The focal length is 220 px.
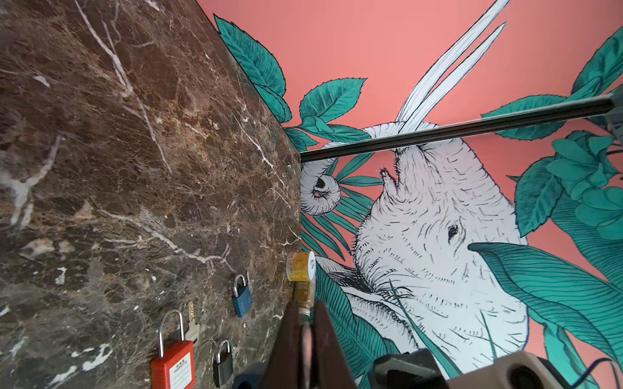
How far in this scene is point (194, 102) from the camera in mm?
331

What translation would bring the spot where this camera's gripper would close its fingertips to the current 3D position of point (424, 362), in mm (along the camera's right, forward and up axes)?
(105, 95, -91)

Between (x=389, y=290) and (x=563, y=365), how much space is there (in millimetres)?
402

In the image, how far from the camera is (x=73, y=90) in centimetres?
19.2

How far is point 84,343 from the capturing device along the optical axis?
0.592 feet

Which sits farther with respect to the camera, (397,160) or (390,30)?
(397,160)

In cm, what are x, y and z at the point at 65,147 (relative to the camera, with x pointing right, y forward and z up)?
(-20.0, 18.2, 3.1)

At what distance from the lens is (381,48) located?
0.50m

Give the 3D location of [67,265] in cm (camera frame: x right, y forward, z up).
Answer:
(-19.2, 17.6, -5.9)

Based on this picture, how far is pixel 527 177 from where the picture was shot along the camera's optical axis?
0.66 m

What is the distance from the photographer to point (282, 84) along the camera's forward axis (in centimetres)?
58.1

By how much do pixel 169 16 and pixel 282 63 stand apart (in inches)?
10.41

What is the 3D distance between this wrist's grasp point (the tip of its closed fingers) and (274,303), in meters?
0.46

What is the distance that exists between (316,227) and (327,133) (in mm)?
327

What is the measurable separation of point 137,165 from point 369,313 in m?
0.71

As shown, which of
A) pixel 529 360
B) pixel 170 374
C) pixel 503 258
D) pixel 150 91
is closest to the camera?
pixel 529 360

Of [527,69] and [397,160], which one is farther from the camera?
[397,160]

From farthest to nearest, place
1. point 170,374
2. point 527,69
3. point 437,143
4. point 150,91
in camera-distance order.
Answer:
point 437,143
point 527,69
point 150,91
point 170,374

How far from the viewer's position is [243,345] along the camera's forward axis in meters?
0.38

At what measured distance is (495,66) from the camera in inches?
21.69

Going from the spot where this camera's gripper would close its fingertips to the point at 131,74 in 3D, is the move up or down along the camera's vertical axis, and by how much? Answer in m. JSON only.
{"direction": "up", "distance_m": 0.169}

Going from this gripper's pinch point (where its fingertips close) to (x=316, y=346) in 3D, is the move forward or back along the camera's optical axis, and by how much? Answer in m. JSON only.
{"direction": "back", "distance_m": 0.026}

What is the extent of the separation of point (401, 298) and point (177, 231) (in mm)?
658

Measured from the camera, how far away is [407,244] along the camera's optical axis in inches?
27.92

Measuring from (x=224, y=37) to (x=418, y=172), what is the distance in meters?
0.69

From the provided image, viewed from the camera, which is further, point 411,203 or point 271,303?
point 411,203

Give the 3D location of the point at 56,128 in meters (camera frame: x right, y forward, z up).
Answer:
(-0.204, 0.179, 0.045)
